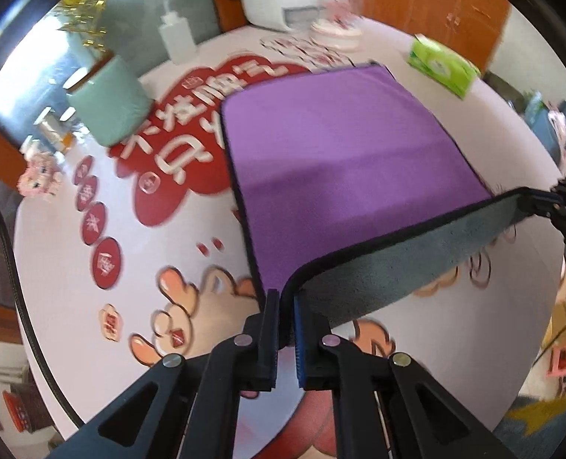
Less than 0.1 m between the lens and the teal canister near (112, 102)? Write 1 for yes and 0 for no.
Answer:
0
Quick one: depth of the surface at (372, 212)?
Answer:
0.200 m
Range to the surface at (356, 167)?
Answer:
0.219 m
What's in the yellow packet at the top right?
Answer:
The packet at the top right is green, not yellow, and its contents can't be seen.
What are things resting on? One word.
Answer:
Table
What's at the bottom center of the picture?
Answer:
It's a black gripper holding the edge of a cloth.
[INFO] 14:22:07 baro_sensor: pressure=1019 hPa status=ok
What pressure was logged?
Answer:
1019 hPa
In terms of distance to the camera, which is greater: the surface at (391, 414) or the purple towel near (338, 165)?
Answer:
The purple towel near (338, 165)
